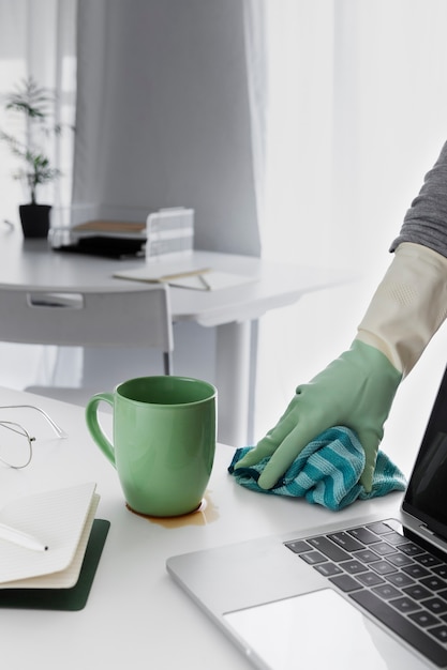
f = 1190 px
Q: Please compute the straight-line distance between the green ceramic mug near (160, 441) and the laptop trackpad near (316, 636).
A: roughly 225 mm
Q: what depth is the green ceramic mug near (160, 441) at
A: roughly 973 mm
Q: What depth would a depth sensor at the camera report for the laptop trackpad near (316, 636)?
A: roughly 822 mm
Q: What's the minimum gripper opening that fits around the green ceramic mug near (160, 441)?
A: roughly 117 mm
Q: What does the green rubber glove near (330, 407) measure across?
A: roughly 101 mm
